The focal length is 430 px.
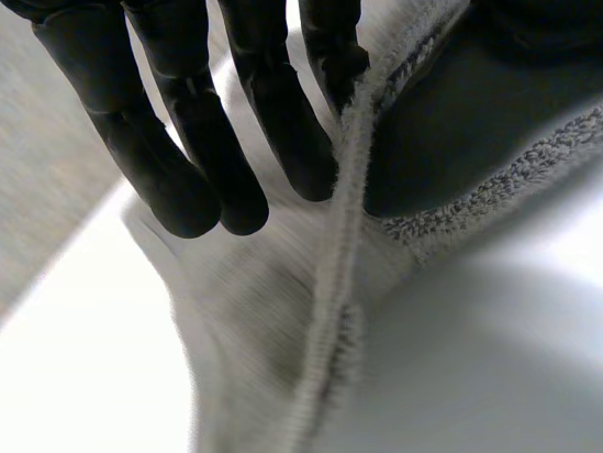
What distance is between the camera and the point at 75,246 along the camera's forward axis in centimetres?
55.2

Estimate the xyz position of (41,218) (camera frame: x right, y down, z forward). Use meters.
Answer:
(-0.341, -0.011, 0.569)

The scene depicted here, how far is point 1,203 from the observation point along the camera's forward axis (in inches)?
21.41

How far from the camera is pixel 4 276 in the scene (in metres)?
0.559

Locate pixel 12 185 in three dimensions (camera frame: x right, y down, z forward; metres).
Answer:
(-0.362, -0.052, 0.546)

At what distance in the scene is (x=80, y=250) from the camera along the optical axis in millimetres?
529

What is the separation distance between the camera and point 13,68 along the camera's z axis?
52.5cm

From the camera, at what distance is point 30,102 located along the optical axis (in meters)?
0.540

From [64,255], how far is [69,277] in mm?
91

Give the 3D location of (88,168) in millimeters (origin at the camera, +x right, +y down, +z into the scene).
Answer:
(-288, -78, 589)

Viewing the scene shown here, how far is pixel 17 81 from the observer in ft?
1.738

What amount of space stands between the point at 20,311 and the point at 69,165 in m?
0.195

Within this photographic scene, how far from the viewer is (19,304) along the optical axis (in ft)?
1.849

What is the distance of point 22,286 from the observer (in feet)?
1.872

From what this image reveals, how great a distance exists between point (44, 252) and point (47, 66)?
0.237 m
